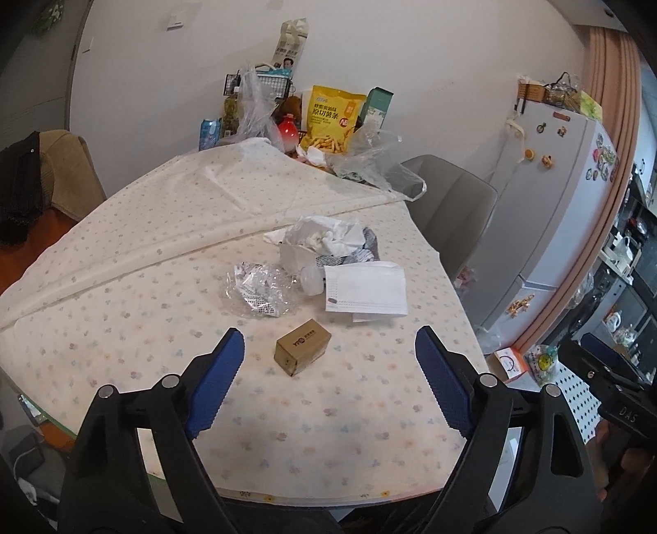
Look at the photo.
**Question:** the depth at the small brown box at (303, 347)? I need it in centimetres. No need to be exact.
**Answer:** roughly 21 cm

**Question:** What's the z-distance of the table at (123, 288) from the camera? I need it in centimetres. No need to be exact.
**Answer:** roughly 22 cm

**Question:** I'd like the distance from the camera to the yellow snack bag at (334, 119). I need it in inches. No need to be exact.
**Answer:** roughly 32 in

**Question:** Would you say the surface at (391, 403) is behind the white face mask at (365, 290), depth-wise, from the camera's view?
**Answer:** no

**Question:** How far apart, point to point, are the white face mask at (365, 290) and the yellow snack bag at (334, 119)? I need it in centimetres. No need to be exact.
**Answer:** roughly 77 cm

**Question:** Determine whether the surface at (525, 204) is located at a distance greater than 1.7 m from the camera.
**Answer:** no

